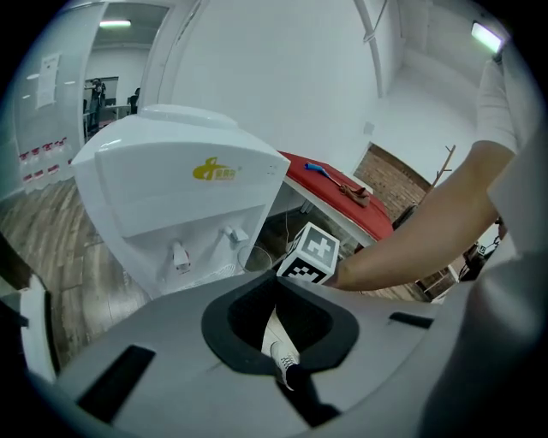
Is the spot at <187, 257> less than 7 centimetres from the camera? -> no
What's the distance from my viewpoint to the spot at <168, 127> (cm)? -> around 10.6 centimetres
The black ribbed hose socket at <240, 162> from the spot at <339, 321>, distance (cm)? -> I can't spot any black ribbed hose socket.
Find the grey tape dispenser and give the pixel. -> I'd need a view that shows the grey tape dispenser, and this one doesn't.
what is distance between the spot at <299, 207> and the dispenser at <181, 197>
Report lengths in cm. -> around 164.8 centimetres
